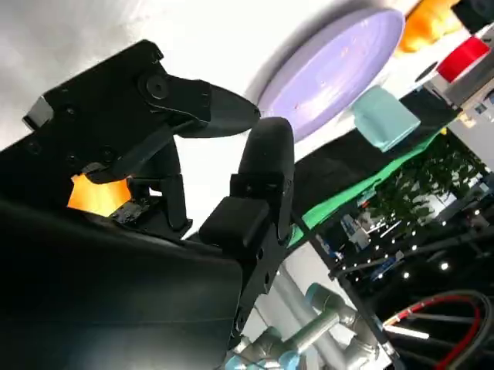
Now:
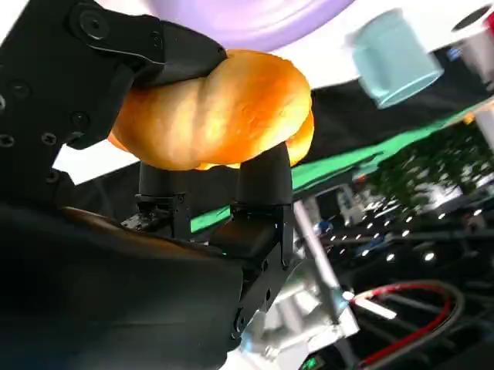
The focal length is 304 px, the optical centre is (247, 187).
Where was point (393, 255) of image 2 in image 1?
[408, 273]
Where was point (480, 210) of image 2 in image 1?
[478, 211]
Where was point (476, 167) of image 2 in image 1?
[463, 171]
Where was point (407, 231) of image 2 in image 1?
[416, 245]
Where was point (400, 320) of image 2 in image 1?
[435, 339]
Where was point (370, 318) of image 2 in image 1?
[406, 344]
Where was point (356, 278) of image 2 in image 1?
[380, 304]
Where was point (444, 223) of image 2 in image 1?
[449, 229]
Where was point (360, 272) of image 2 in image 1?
[381, 297]
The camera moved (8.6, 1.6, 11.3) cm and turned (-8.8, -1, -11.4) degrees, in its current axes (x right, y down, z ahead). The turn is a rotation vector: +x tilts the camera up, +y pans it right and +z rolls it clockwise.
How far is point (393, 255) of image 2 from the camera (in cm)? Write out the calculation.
In image 1: (408, 273)
Lens distortion: small
Without the rotation = (408, 273) rotated by (8.8, 1, 11.4) degrees = (393, 254)
Disparity in y = 254 − 255 = -1 px, too small to triangulate
Estimated depth ≈ 489.3 cm
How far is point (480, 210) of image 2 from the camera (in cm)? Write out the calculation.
In image 1: (478, 211)
Lens distortion: small
Without the rotation = (478, 211) rotated by (8.8, 1, 11.4) degrees = (479, 210)
Disparity in x = 479 − 480 = -1 px, too small to triangulate
Estimated depth ≈ 426.7 cm
